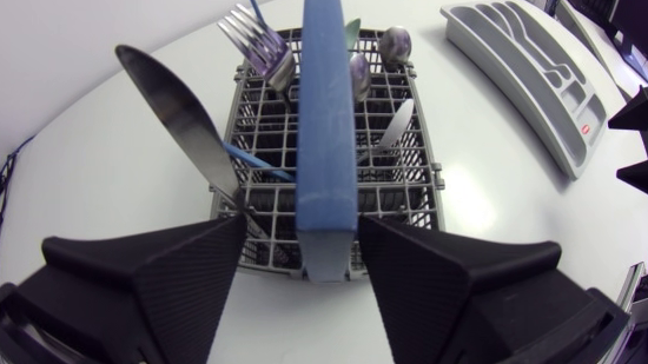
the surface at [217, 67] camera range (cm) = 37.9
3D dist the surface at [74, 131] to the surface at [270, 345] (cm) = 51.0
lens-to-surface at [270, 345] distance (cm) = 22.9
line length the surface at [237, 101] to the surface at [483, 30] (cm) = 45.8
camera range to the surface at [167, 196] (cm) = 29.3
